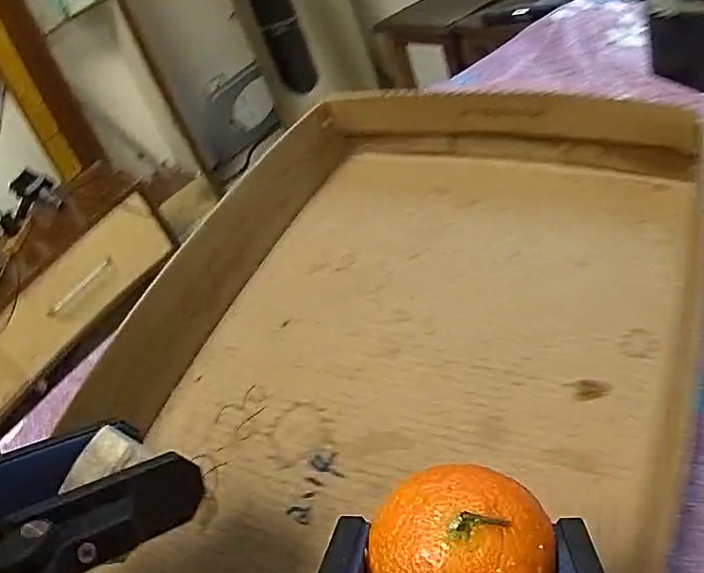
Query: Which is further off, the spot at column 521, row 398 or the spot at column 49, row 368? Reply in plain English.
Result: I think the spot at column 49, row 368.
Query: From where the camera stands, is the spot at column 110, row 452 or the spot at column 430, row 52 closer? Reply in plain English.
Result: Closer: the spot at column 110, row 452
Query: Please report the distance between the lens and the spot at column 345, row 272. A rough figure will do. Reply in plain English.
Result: 28 cm or so.
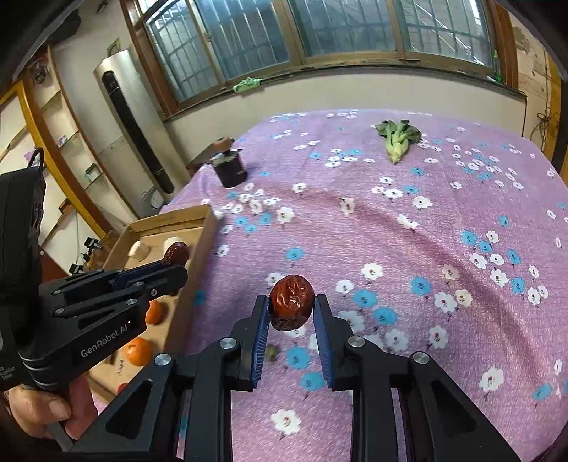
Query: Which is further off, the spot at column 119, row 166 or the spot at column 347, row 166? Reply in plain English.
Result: I think the spot at column 119, row 166.
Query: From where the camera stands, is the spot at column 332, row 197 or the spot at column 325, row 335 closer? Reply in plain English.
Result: Closer: the spot at column 325, row 335
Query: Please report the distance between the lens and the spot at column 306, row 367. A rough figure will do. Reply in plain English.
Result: 16 cm or so.
